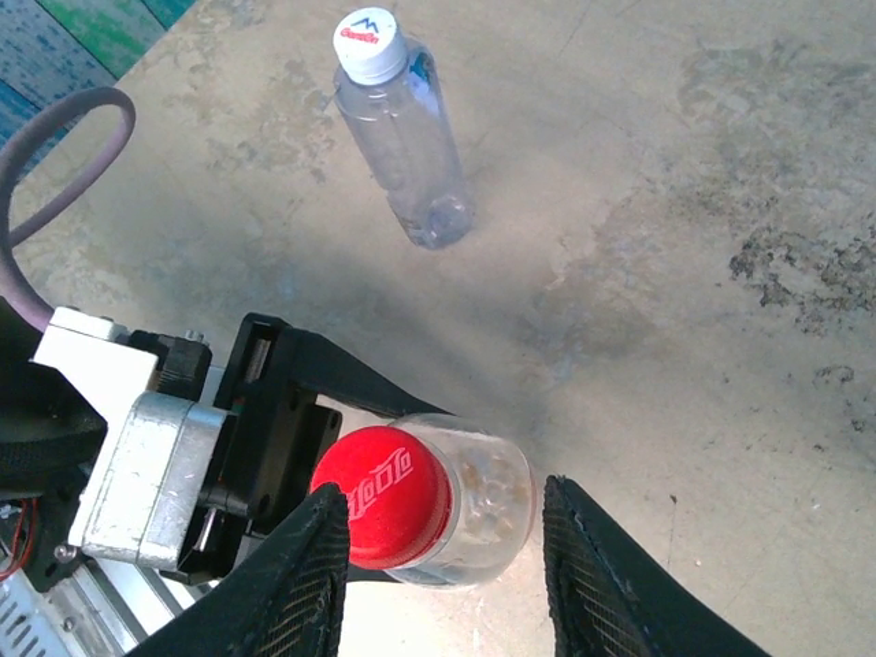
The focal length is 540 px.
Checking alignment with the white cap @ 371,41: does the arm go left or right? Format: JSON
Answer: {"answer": "left"}
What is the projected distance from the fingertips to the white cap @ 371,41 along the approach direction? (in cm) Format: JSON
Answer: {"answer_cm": 20.9}
